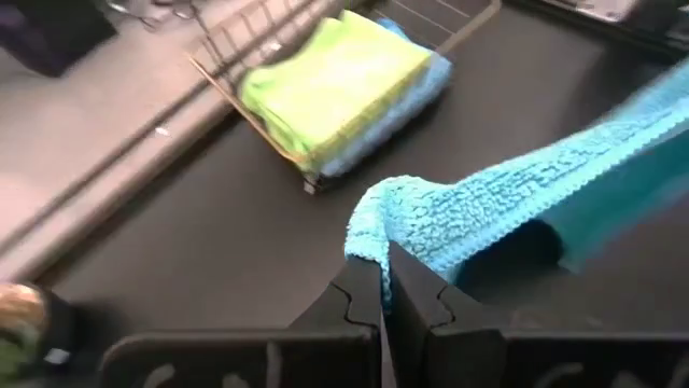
> the lime green towel at (317, 95) how wide
[centimetres] A rough figure will do. Format: JSON
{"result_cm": 20}
> how far the lime green towel at (317, 95) from the blue towel at (424, 91)
[centimetres] A rough figure will do. Format: JSON
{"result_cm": 13}
> Say the depth of the blue towel at (424, 91). [centimetres] A rough figure will do. Format: JSON
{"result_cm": 43}
